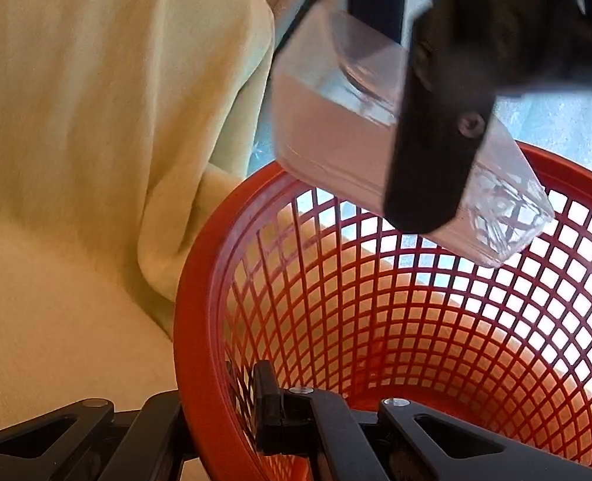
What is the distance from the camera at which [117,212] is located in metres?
0.432

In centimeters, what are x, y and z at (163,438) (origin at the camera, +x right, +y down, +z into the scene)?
(-2.4, 3.6, 7.3)

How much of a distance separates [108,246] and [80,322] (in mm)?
110

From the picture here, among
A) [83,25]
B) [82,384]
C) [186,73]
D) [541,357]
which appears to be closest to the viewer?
[541,357]

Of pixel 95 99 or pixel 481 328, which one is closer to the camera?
pixel 481 328

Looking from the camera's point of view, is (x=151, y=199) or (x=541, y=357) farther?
(x=151, y=199)

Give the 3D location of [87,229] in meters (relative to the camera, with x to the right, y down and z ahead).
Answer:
(-0.211, -0.014, 0.419)

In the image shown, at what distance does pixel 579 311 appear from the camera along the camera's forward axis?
19.2 centimetres

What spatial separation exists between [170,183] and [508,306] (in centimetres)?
35.4

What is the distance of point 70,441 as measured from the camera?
0.066 meters

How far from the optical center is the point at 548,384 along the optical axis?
20.8 cm

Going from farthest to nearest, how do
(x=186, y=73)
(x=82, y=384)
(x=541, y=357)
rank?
(x=186, y=73) > (x=82, y=384) > (x=541, y=357)

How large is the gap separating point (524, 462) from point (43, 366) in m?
0.290

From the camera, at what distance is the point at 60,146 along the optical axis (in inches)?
14.57

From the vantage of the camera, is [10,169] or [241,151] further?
[241,151]

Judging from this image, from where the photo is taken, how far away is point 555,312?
0.204 meters

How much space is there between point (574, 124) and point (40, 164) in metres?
0.600

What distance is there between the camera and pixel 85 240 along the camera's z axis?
0.422 meters

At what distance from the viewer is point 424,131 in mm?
87

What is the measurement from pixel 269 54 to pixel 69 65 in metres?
0.230

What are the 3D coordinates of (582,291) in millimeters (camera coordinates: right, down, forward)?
(141, 22, 184)

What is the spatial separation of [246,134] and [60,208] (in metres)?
0.219

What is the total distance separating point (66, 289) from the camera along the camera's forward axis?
0.389 meters
